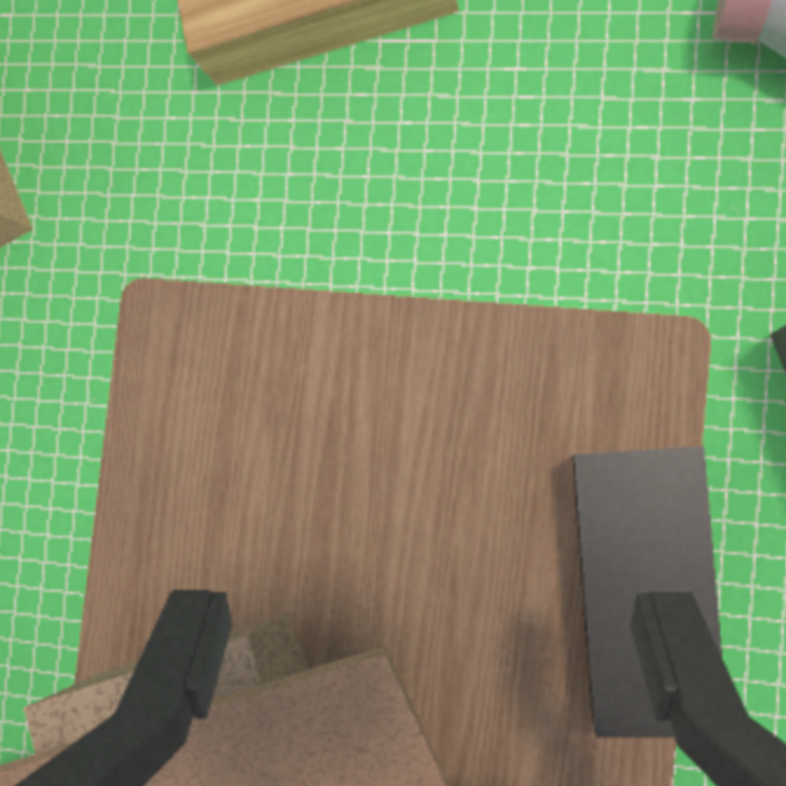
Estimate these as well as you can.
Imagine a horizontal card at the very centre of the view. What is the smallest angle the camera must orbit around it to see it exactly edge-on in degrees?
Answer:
Approx. 77 deg.
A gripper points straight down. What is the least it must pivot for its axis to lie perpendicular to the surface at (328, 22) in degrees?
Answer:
Approx. 89 deg.
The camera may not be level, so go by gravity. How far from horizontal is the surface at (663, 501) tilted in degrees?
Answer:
Approx. 0 deg.
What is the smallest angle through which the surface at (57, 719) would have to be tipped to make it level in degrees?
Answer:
Approx. 0 deg.
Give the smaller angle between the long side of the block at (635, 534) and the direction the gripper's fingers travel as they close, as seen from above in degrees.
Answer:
Approx. 86 deg.
